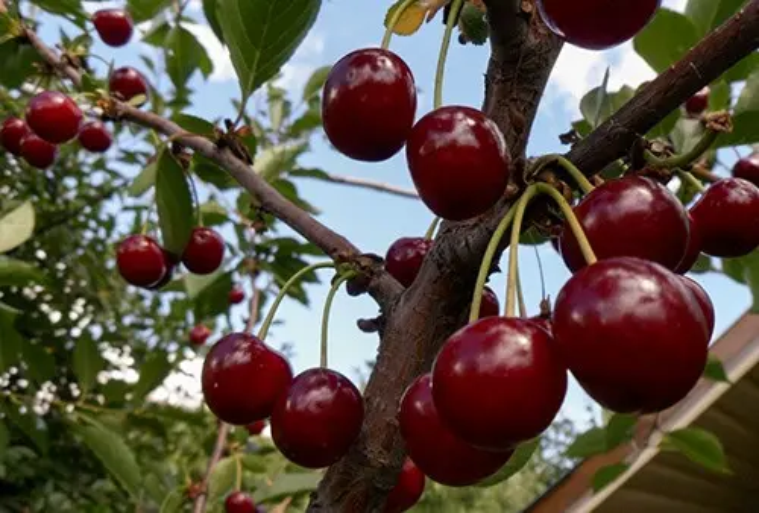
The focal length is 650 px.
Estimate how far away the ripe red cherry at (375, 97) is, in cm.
13.4
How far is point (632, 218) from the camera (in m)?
0.10
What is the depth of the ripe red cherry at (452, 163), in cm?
11.4
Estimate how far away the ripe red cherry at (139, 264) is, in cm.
29.9
